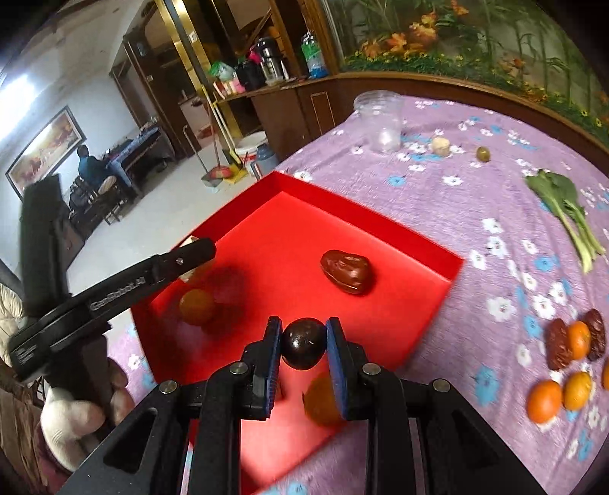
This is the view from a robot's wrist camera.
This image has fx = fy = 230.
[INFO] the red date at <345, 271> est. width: 0.029 m
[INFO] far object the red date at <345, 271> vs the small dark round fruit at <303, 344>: the red date
